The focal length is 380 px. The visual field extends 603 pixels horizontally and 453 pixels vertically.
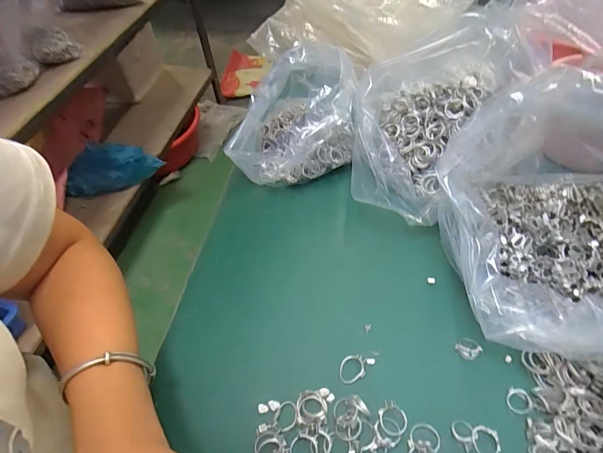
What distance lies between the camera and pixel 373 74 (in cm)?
42.5

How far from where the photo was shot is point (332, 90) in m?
0.41

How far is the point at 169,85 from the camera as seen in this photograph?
4.958ft

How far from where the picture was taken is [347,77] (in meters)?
0.42

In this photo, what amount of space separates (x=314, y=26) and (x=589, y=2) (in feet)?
1.17

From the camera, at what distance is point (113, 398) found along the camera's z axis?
24.3 cm

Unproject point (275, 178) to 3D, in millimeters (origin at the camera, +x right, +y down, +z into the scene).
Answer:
(-31, -57, 454)

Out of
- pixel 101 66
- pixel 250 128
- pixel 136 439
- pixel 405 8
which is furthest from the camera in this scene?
pixel 101 66

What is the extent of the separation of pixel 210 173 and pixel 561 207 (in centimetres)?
131.3

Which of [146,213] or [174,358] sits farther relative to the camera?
[146,213]

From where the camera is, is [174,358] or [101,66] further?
[101,66]

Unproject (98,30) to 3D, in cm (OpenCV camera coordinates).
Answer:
(-54.3, -52.4, 101.0)

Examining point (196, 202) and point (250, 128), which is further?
point (196, 202)

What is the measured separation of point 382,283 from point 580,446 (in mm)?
186

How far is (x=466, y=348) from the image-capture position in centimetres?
32.1

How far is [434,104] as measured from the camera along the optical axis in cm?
42.8

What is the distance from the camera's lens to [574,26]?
0.44m

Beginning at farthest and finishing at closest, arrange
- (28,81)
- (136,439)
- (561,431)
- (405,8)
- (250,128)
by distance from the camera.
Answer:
1. (28,81)
2. (405,8)
3. (250,128)
4. (561,431)
5. (136,439)

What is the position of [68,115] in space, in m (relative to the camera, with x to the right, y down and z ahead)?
(-0.741, -0.353, 1.204)

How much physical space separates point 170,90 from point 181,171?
342 mm

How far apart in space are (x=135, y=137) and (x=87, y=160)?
198mm

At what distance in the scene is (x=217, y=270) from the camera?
0.39 meters

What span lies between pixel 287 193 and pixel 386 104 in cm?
17.6
